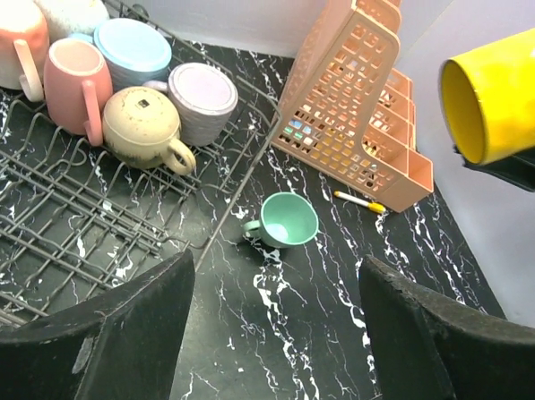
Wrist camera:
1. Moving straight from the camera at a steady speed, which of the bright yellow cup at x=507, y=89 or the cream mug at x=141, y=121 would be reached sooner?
the bright yellow cup
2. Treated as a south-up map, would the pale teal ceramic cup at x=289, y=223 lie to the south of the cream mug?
no
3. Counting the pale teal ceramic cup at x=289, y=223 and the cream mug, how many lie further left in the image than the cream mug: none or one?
none
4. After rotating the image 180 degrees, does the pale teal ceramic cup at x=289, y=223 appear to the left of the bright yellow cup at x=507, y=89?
no
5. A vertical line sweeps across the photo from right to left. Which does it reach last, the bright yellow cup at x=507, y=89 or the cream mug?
the cream mug
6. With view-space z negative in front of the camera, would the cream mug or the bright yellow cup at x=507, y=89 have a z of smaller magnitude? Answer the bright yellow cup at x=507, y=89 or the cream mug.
the bright yellow cup
